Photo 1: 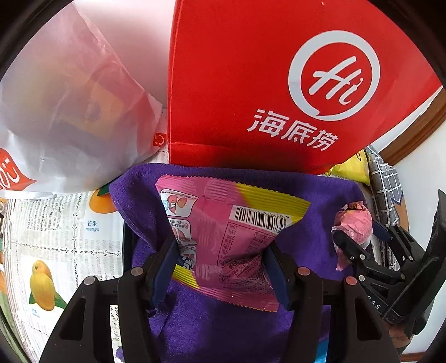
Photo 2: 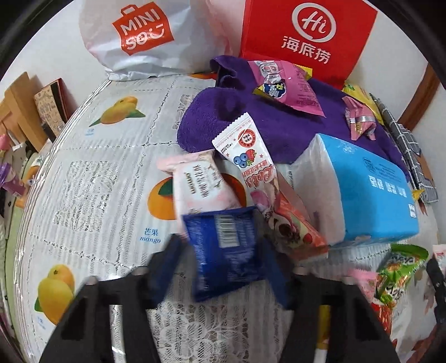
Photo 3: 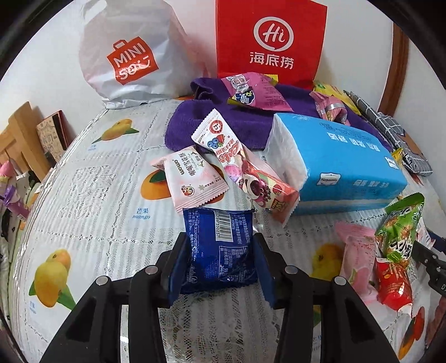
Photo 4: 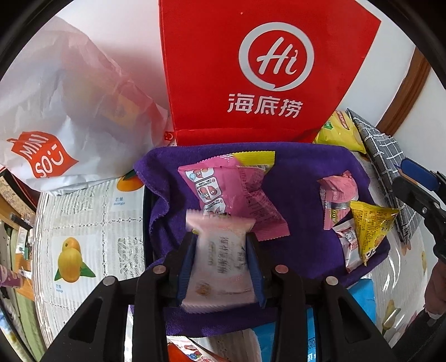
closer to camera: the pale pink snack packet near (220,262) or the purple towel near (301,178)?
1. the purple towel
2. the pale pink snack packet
2
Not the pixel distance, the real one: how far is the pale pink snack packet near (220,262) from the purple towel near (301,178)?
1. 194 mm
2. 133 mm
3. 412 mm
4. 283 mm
1
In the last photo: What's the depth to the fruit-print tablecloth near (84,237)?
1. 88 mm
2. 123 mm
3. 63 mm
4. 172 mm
4
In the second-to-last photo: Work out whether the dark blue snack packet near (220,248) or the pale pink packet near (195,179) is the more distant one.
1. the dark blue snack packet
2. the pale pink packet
2
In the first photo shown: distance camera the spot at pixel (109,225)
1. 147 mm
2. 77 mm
1
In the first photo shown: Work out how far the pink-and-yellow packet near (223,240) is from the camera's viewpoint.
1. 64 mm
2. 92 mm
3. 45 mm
2
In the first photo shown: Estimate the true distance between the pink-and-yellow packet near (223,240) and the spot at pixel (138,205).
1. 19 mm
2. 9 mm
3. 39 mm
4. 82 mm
4
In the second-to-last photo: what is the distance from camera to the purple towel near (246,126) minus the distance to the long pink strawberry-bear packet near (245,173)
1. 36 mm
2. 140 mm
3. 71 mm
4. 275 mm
1
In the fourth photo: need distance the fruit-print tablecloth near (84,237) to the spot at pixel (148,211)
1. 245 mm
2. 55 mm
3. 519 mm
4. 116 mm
4
